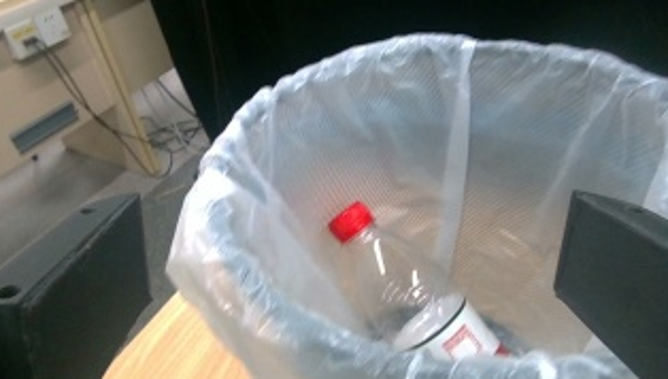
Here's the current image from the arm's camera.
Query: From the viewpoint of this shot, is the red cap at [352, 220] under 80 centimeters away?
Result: Yes.
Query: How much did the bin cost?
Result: The photo can't show that.
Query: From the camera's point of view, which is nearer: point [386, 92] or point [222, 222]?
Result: Point [222, 222].
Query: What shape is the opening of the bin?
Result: The opening of the bin is round.
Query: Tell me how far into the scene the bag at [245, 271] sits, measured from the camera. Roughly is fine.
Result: 17 centimeters.
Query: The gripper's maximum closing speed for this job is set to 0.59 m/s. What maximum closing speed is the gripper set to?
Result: 0.59 m/s
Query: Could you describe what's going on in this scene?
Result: A clear plastic bottle with a red cap lies inside a mesh bin lined with a translucent bag. Dark gripper jaws show at the left and right edges. In the background there are pale furniture panels, a power outlet and some loose cables on the floor.
